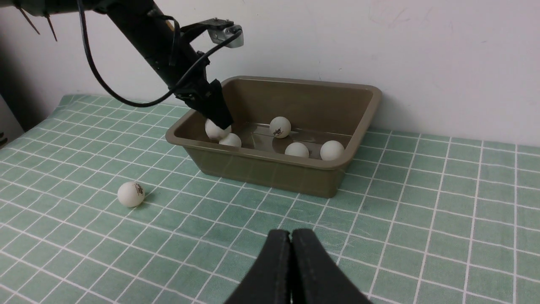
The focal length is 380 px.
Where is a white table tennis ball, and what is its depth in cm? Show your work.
Location: (130, 190)
Edges: (118, 188), (142, 200)
Apparent span = √((142 − 118)² + (200 − 188)²) = 27 px
Actual span ≈ 4.1 cm
Distance = focal length × actual span ÷ apparent span = 380 × 4.1 ÷ 27 = 57.7 cm
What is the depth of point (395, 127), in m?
0.70
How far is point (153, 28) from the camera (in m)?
0.47
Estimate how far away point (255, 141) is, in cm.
73.0
